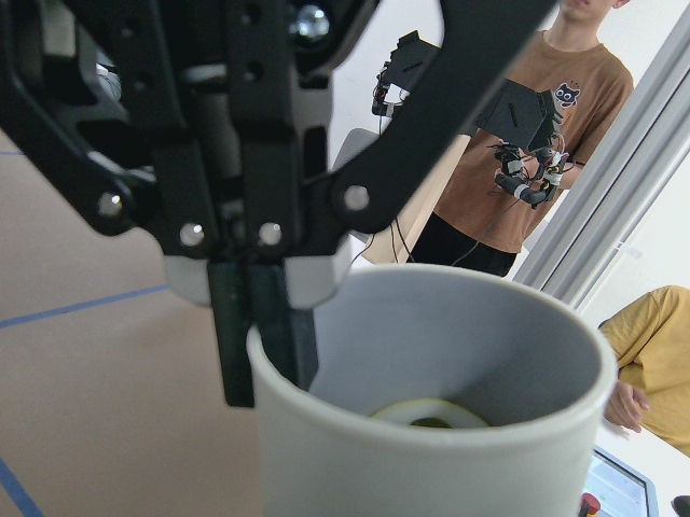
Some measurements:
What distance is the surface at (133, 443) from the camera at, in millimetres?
448 millimetres
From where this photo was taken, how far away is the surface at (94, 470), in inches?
16.2 inches
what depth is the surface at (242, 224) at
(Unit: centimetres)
11.4 centimetres
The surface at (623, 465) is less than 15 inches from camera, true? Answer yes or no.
No
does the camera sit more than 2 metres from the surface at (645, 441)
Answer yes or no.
No
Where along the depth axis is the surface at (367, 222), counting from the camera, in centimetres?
10.5 centimetres
